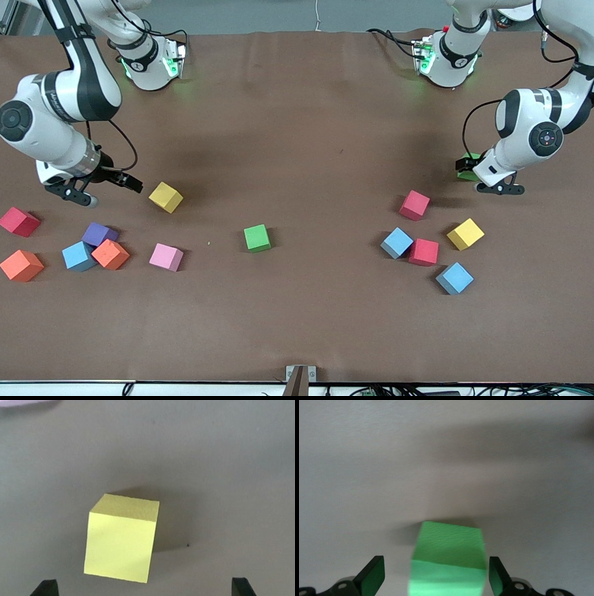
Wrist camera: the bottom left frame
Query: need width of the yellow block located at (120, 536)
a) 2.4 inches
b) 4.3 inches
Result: a) 2.4 inches
